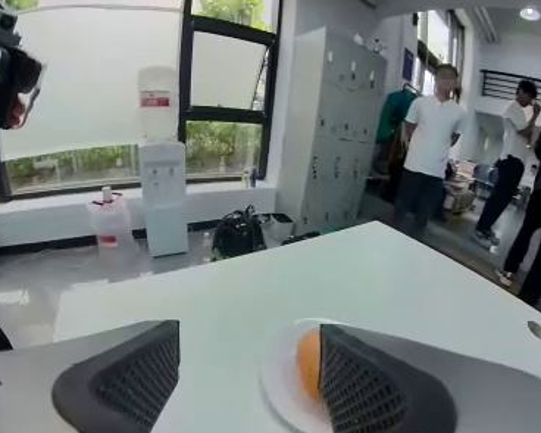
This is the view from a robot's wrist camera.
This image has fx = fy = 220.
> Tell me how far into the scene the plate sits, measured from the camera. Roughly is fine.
approximately 212 mm
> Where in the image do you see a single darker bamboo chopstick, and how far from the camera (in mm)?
not in frame
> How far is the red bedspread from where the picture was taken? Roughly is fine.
not in the image
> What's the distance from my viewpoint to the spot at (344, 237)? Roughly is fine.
approximately 611 mm
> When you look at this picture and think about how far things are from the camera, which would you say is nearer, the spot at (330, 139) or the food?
the food
